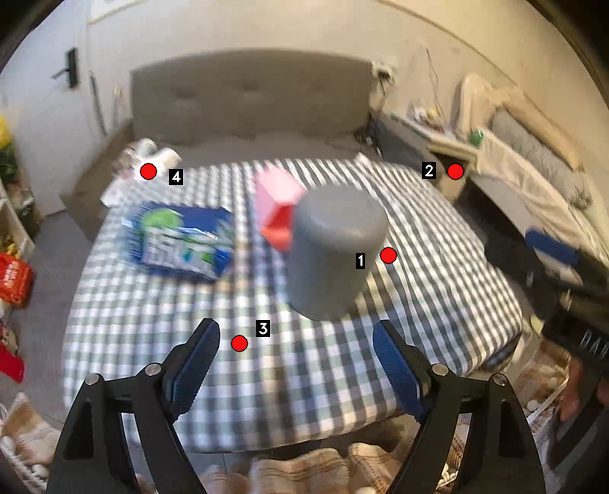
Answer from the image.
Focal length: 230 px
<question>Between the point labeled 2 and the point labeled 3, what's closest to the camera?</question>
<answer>the point labeled 3</answer>
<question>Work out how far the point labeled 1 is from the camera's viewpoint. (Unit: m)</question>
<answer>0.261 metres</answer>
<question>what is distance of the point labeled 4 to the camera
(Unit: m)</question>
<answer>0.697 metres</answer>
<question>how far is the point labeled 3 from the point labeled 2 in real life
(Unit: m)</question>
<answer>1.527 metres</answer>
